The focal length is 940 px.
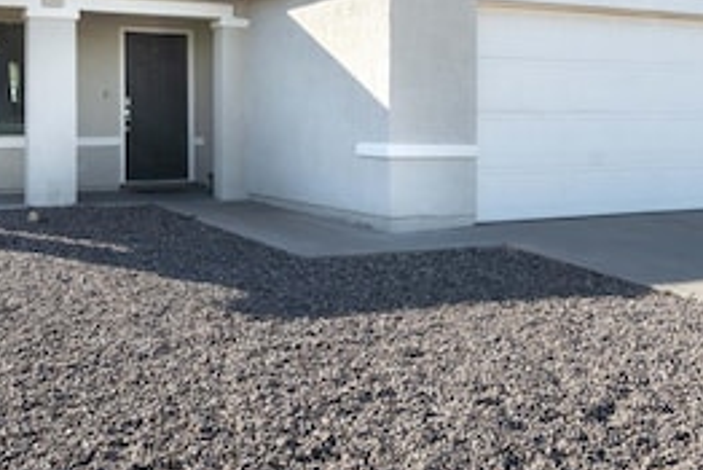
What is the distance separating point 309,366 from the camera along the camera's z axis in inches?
201

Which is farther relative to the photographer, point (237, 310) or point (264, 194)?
point (264, 194)

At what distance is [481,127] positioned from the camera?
10.2 m

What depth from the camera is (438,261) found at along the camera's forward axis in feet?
26.9

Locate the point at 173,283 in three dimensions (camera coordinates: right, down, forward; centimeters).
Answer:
(-134, 35, 733)

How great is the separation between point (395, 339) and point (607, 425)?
169 cm

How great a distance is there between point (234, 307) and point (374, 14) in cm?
441

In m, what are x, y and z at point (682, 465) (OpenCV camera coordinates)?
(1.31, 0.90, 3.75)

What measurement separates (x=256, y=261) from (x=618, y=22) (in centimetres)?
546

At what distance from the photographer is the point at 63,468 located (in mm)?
3758

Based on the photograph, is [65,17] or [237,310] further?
[65,17]

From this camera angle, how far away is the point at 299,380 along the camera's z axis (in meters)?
4.86

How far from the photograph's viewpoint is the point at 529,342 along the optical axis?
562 centimetres

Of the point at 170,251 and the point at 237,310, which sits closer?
the point at 237,310

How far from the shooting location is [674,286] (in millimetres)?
7231

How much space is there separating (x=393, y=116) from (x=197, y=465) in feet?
20.6

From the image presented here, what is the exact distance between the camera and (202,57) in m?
14.5

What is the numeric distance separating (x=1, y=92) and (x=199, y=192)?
313cm

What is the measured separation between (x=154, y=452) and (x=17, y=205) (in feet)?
30.6

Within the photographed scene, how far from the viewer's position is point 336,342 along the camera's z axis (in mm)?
5584

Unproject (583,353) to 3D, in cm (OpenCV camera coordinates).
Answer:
(133, 66, 539)

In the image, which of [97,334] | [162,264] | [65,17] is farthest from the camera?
[65,17]

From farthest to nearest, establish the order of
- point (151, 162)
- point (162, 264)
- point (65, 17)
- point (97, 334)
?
point (151, 162) > point (65, 17) > point (162, 264) > point (97, 334)
